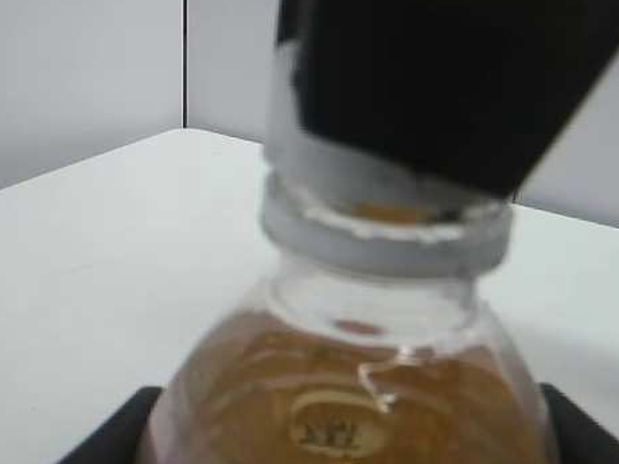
What's the camera depth reading for the surface at (131,198) in centimeters? Just the number.
Answer: 56.3
What distance separates the surface at (596,304) from the camera in centimeters? Just the number.
Answer: 44.0
depth of the surface at (205,34)
I need it in centimeters. Just the number.
Answer: 71.9
